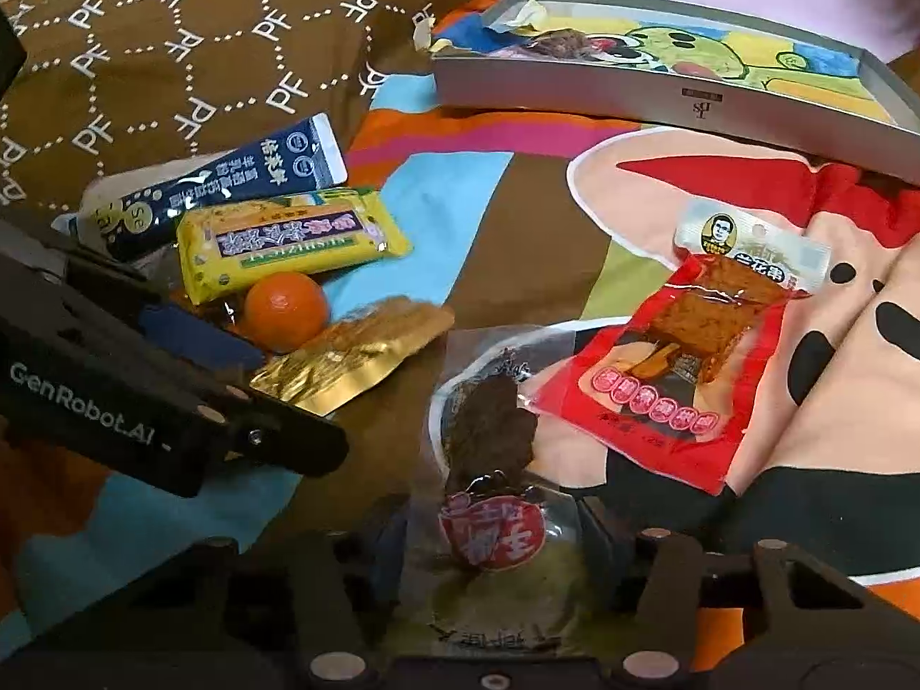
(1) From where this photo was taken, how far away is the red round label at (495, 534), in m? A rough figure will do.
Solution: 0.13
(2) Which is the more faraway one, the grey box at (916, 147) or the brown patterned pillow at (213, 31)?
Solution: brown patterned pillow
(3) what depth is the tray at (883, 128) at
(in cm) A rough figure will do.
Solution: 22
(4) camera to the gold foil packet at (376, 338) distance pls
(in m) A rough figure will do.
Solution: 0.19
